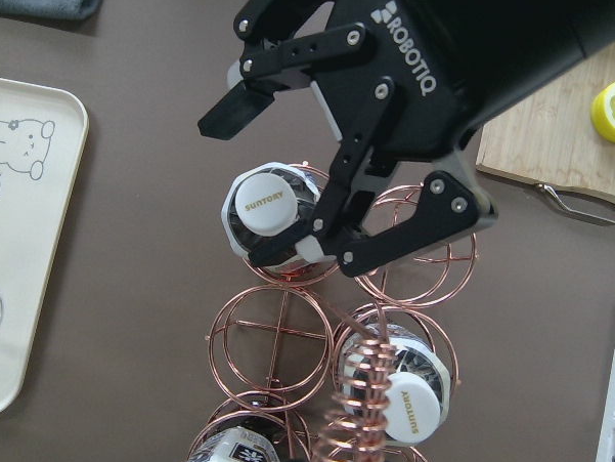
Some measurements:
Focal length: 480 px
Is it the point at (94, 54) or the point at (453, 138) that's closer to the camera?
The point at (453, 138).

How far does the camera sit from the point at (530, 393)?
44.6 centimetres.

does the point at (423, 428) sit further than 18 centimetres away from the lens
Yes.

